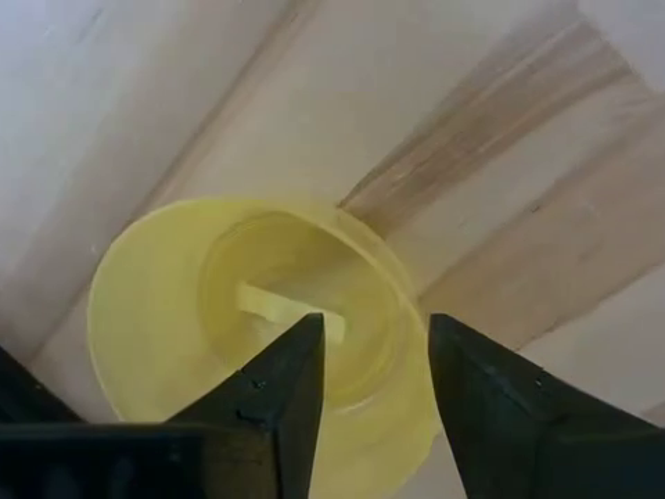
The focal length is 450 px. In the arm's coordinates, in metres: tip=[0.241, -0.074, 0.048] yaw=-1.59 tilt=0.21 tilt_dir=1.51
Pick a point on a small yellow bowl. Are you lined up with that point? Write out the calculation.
Small yellow bowl: pixel (251, 319)
Spot straight below the gripper: (397, 253)
Gap right in the picture ≈ -0.057 m
Gap up in the picture ≈ -0.031 m
Picture right, in the arm's axes = (cos(yaw), sin(yaw)) = (cos(-1.59), sin(-1.59)) = (-0.019, -1.000)
Picture up, in the arm's axes = (-sin(yaw), cos(yaw)) = (1.000, -0.019)
Move = gap right * picture right + gap up * picture up = -0.057 * (-0.019, -1.000) + (-0.031) * (1.000, -0.019) = (-0.030, 0.058) m
Goal = tip + move = (0.241, -0.074) + (-0.030, 0.058) = (0.211, -0.016) m
Length of the move = sqrt((-0.030)^2 + 0.058^2) = 0.065 m
Lined up (within 0.02 m)? 0.065 >= 0.02, so no
